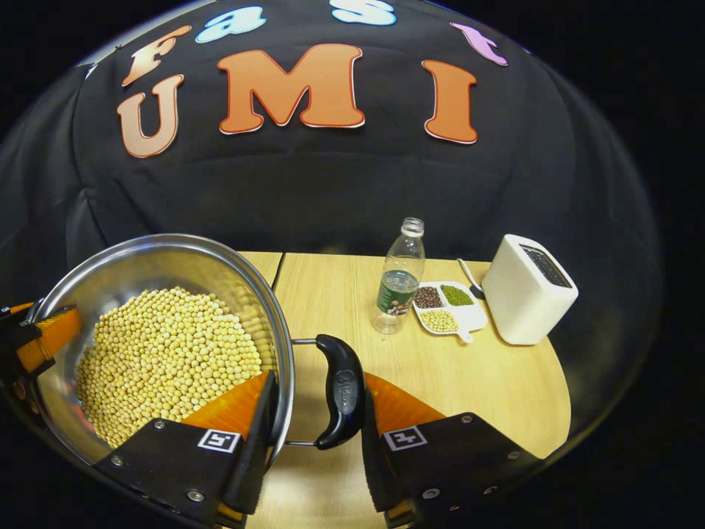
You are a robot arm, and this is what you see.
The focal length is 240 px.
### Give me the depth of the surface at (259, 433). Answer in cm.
6.3

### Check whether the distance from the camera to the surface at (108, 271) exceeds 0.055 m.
yes

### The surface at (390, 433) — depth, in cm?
6.2

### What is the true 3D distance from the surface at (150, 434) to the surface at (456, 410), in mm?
350

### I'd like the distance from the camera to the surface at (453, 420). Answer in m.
0.065

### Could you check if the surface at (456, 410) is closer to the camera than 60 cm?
yes

